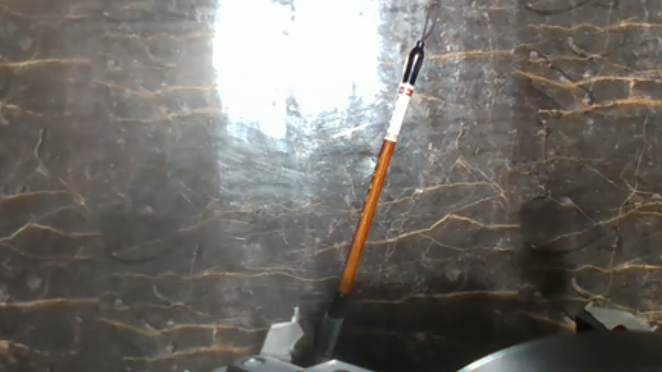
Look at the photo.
measured depth of the spot at [417, 22] ... 16.6 inches
depth reading for the spot at [415, 311] ... 16.9 inches
the spot at [478, 73] camera distance ... 16.7 inches
